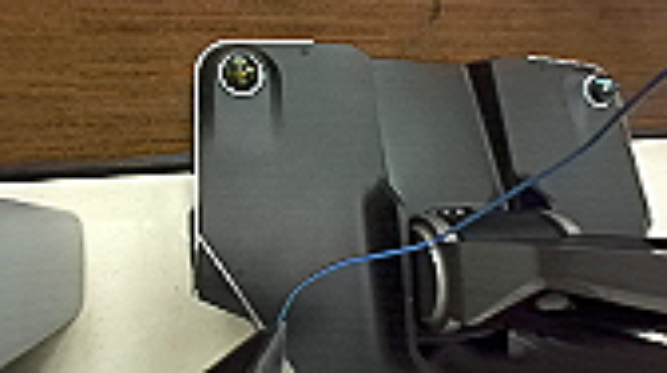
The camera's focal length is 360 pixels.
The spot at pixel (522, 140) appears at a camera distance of 52.3 cm.
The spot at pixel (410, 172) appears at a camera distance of 48.8 cm.
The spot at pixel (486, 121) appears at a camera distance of 54.7 cm.
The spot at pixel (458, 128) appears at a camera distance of 53.7 cm.
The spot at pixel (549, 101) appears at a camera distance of 55.3 cm.
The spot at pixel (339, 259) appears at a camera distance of 41.0 cm.
